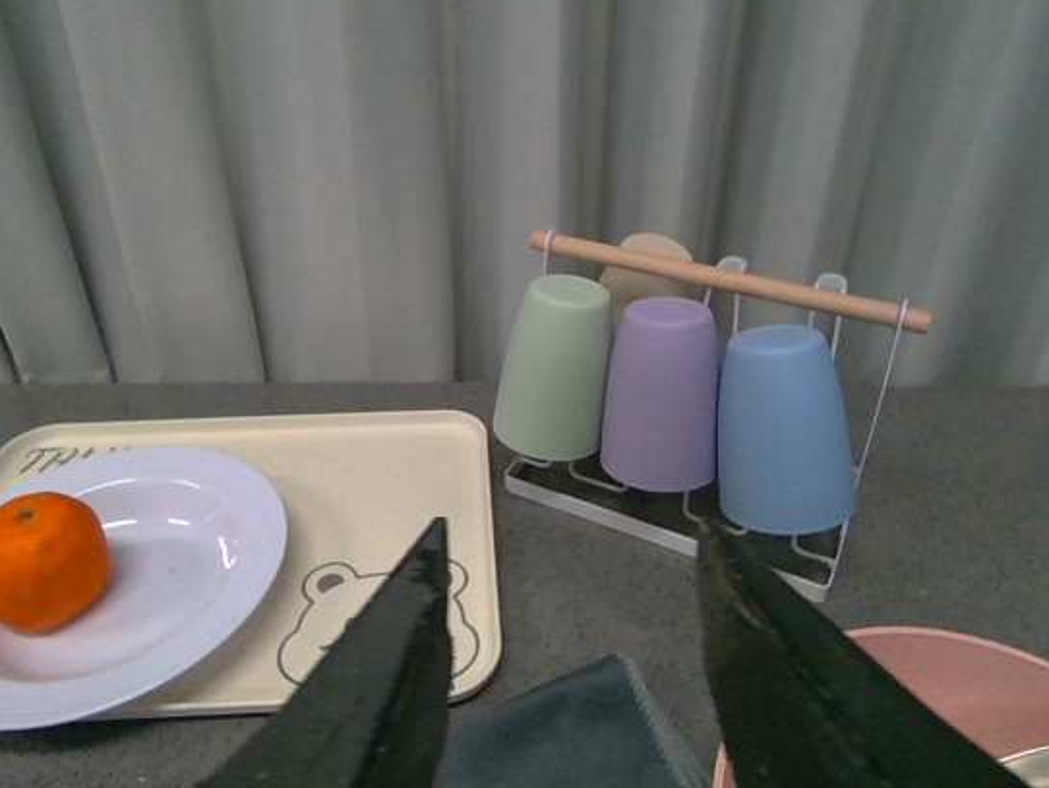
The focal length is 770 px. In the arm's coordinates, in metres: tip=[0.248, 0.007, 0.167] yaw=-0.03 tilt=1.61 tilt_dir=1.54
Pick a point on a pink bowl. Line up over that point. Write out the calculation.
Pink bowl: pixel (982, 690)
Going straight down, the gripper lands: below the picture
Gap right in the picture: about 0.194 m
Gap up in the picture: about 0.145 m
Picture right, in the arm's axes = (cos(yaw), sin(yaw)) = (cos(-0.03), sin(-0.03)) = (1.000, -0.030)
Picture up, in the arm's axes = (-sin(yaw), cos(yaw)) = (0.030, 1.000)
Move = gap right * picture right + gap up * picture up = 0.194 * (1.000, -0.030) + 0.145 * (0.030, 1.000) = (0.198, 0.139) m
New position = tip + move = (0.248, 0.007) + (0.198, 0.139) = (0.446, 0.146) m
Distance to move = sqrt(0.198^2 + 0.139^2) = 0.242 m
Lined up before the move (within 0.02 m)? 0.242 >= 0.02, so no
